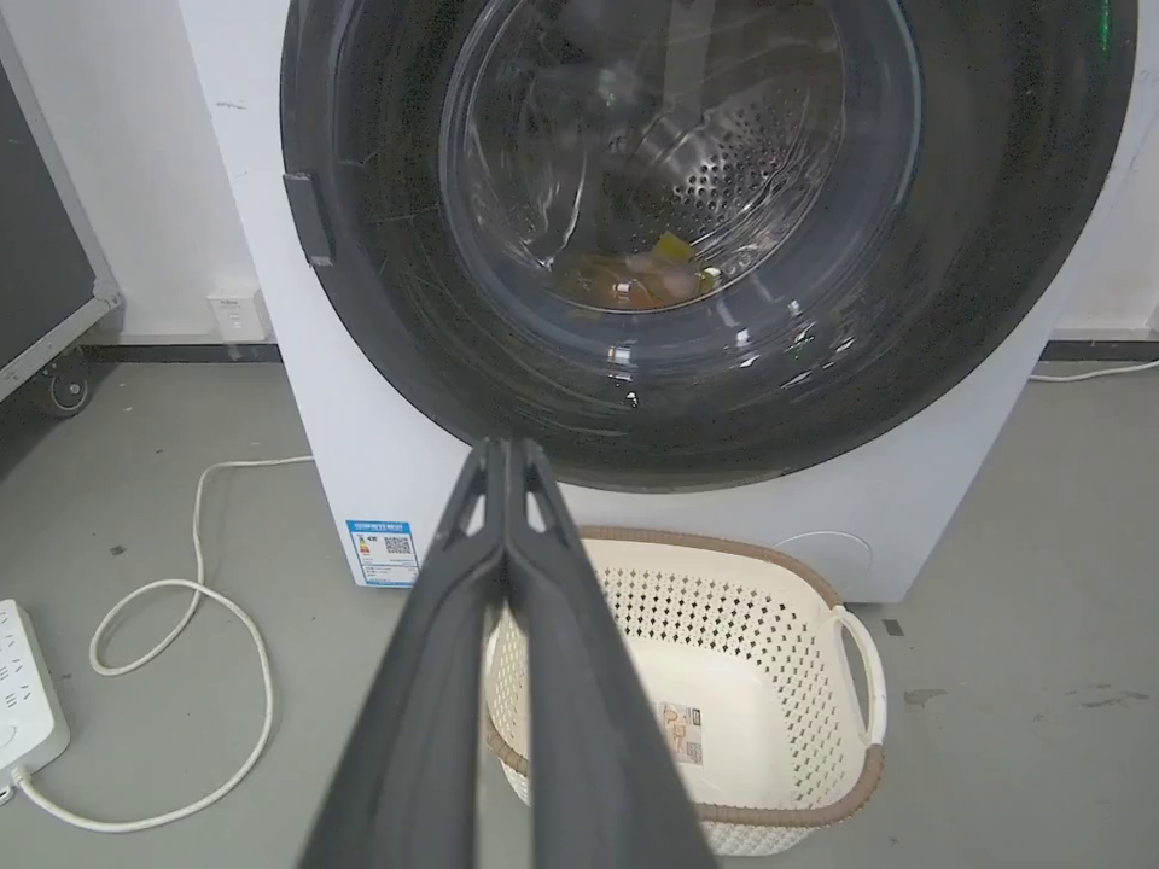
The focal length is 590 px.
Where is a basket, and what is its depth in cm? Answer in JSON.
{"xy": [735, 619], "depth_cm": 59.5}
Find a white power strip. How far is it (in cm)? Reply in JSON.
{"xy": [5, 719], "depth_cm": 58.9}
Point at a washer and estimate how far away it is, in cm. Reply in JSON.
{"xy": [681, 237], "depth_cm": 44.8}
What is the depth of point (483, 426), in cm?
47.9
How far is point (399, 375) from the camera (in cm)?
46.6
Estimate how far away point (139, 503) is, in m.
0.89
